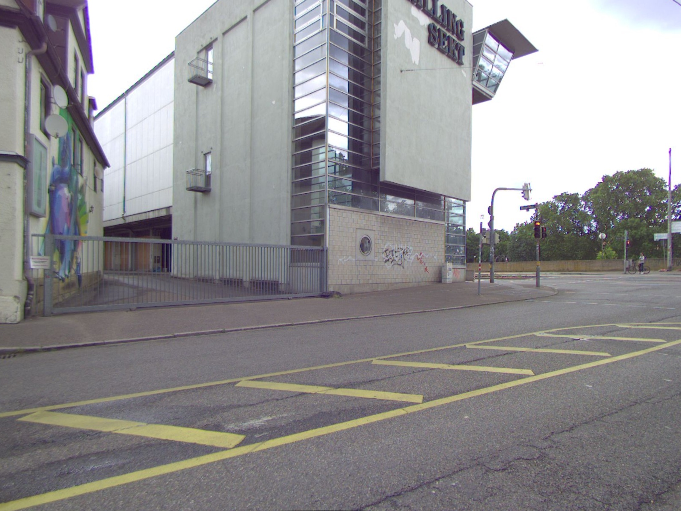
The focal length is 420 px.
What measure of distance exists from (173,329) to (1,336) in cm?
299

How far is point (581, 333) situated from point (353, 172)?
44.7 feet

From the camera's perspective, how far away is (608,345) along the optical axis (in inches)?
282

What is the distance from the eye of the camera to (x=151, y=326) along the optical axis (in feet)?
29.8

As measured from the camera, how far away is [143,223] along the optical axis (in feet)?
131

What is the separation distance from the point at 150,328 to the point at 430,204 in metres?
17.6

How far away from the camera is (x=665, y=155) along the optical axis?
40617 millimetres

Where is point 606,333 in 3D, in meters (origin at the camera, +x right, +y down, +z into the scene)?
(5.09, 1.43, 8.17)

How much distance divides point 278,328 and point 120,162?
36.3 m

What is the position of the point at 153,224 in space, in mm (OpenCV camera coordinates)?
(-17483, -2814, 38579)

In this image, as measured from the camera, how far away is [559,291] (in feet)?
59.5

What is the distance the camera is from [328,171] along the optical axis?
701 inches

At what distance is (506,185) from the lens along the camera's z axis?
28425 mm

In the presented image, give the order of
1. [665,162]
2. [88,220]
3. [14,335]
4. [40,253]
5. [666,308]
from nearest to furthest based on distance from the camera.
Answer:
[14,335] < [40,253] < [666,308] < [88,220] < [665,162]

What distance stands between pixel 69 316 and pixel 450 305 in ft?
35.4

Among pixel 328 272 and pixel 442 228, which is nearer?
pixel 328 272

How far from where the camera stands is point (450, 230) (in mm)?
25259

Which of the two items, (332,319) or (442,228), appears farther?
(442,228)

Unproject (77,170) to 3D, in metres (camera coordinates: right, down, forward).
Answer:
(-11.08, -3.44, 17.33)

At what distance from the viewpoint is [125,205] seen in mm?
37300

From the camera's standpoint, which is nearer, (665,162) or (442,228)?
(442,228)

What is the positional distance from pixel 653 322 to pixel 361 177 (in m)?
13.3

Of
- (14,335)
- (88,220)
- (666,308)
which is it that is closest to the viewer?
(14,335)
